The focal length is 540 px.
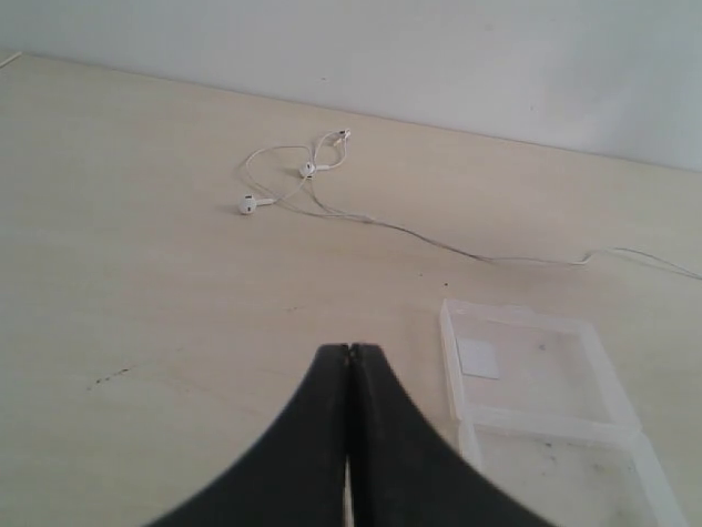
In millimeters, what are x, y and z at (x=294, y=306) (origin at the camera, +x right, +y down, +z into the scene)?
(-42, 32, 407)

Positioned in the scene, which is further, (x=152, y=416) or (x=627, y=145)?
(x=627, y=145)

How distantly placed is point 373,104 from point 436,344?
41.5cm

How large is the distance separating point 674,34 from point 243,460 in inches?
28.53

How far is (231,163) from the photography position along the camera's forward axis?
56.4 centimetres

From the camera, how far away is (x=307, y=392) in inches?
3.70

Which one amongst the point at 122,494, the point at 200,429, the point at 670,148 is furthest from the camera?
the point at 670,148

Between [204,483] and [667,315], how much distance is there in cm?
38.9

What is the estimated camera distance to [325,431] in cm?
8.3

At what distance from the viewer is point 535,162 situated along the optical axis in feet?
2.219

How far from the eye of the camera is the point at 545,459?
0.336 metres

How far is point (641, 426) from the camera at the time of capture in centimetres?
36.5

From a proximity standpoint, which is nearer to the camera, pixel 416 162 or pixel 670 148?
pixel 416 162

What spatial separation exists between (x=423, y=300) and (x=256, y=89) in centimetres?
42.3

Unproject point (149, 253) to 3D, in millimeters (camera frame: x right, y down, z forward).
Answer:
(-158, -8, 429)

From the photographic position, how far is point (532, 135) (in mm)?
721

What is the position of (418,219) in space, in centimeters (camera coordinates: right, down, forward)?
(6.6, -4.4, 53.3)

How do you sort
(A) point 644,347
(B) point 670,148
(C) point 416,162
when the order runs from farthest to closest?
(B) point 670,148 > (C) point 416,162 > (A) point 644,347

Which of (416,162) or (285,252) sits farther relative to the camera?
(416,162)

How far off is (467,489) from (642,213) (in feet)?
2.059

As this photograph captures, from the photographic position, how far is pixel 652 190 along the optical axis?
66.0cm

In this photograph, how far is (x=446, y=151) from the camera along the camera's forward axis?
0.665m

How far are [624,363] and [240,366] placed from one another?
0.280 m
